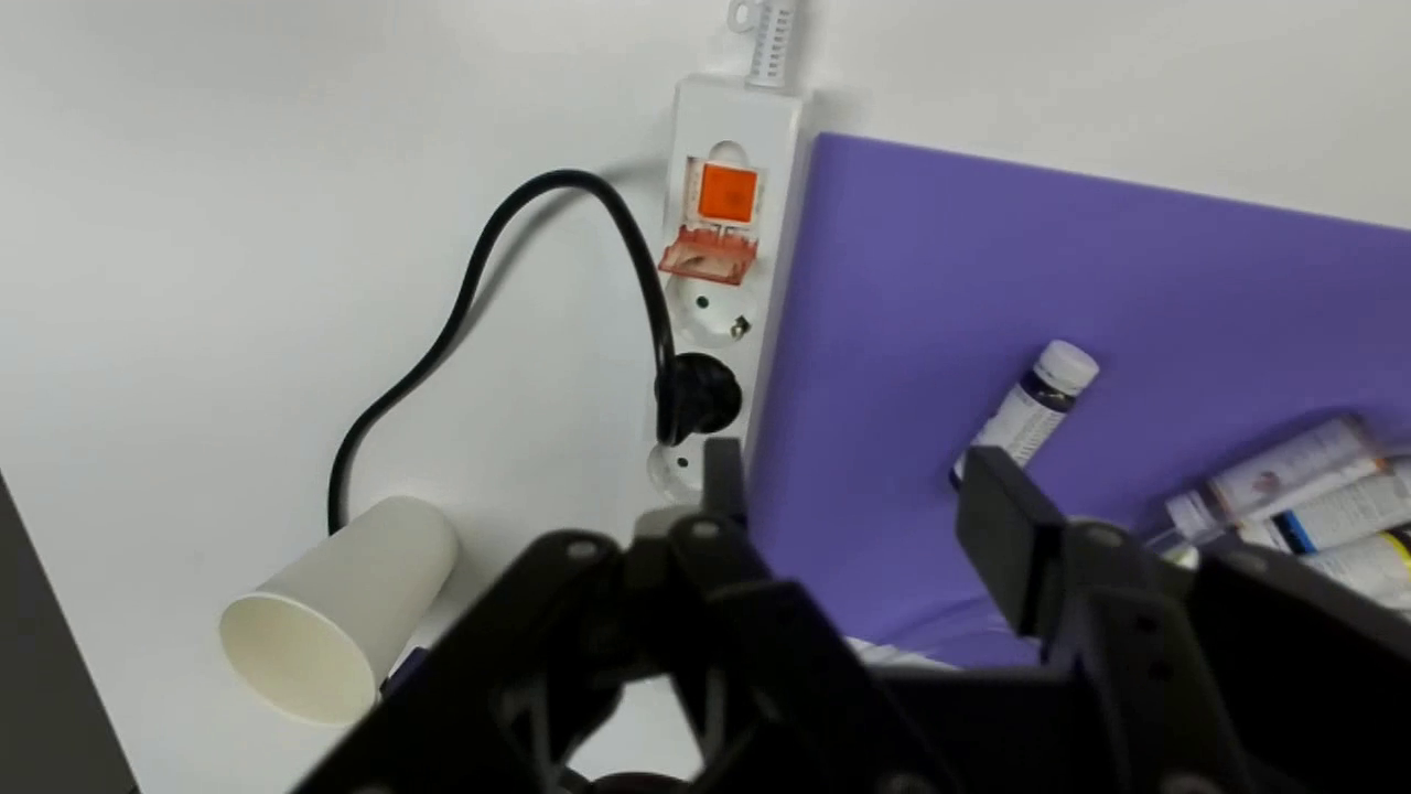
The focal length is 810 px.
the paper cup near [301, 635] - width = 74 mm
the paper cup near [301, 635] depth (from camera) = 424 mm
